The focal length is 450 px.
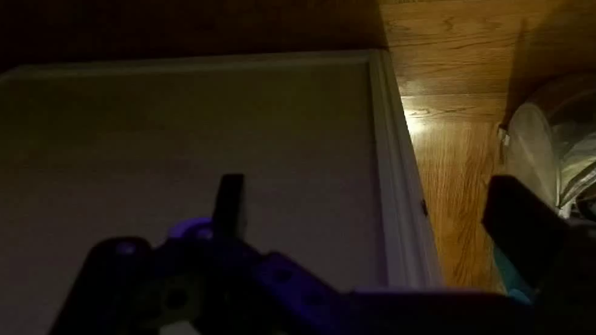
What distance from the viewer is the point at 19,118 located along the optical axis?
1.289 meters

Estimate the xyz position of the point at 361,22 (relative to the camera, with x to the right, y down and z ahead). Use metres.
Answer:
(0.220, -0.506, 1.546)

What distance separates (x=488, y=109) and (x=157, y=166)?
1.227 metres

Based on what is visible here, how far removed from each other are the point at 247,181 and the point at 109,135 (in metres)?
0.488

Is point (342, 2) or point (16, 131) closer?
point (16, 131)

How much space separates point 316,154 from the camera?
91.7 centimetres

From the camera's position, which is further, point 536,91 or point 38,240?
point 536,91

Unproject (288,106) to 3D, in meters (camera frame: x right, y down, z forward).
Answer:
(-0.026, -0.165, 1.192)

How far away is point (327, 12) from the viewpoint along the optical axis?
1546mm

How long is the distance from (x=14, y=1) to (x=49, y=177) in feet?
3.770

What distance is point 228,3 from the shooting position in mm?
1580

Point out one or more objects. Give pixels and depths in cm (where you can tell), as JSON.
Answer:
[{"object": "mesh basket", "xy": [537, 148]}, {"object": "wall", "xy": [196, 137], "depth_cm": 105.4}, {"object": "wood floor", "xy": [452, 142], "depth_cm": 171.4}]

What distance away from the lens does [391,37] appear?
155.9 centimetres

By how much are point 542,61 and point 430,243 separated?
120.2 centimetres

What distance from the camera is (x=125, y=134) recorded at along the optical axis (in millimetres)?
1112

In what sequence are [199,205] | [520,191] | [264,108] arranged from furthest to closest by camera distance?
[264,108], [199,205], [520,191]

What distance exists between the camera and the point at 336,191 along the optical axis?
783mm

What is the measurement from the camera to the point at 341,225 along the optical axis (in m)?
0.690
